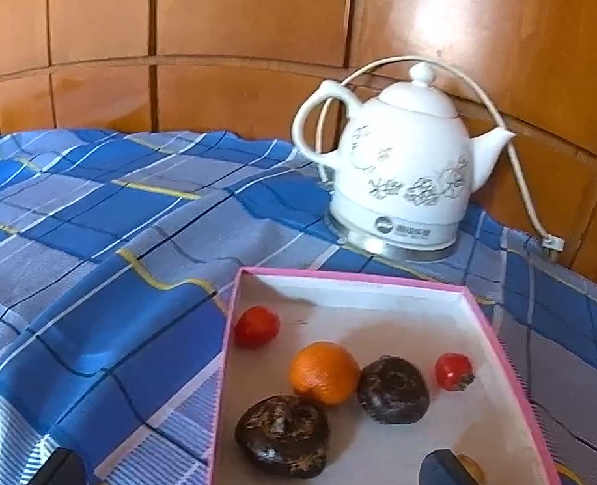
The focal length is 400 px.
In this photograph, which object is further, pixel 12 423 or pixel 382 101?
pixel 382 101

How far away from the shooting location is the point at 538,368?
279 mm

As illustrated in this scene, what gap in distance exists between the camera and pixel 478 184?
1.325 feet

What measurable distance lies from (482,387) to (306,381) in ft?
0.451

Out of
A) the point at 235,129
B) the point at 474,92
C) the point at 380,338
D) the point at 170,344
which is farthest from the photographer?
the point at 235,129

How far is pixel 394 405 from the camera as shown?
208 mm

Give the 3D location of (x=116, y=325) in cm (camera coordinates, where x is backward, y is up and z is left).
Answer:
(-26.7, -5.7, 13.3)

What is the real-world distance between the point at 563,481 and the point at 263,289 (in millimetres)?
259

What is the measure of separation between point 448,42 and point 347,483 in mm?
532

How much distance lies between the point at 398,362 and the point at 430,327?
0.087m

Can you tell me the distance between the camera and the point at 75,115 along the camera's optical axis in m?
0.847

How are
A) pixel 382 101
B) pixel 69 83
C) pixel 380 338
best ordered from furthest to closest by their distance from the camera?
pixel 69 83 > pixel 382 101 > pixel 380 338

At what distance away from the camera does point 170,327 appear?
24.5cm

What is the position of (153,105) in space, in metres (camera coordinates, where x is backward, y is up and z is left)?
(-0.740, 0.289, 0.277)

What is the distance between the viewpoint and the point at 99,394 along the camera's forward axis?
0.605 feet

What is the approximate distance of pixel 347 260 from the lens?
38.4 cm

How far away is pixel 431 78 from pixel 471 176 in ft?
0.351

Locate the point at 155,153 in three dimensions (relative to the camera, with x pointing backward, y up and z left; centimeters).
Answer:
(-63.2, 15.7, 23.1)

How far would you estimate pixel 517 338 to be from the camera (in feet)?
1.014

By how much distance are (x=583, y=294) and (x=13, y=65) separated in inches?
55.01

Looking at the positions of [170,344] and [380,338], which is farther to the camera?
[380,338]

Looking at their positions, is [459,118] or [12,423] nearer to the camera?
[12,423]

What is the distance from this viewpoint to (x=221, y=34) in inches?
24.23
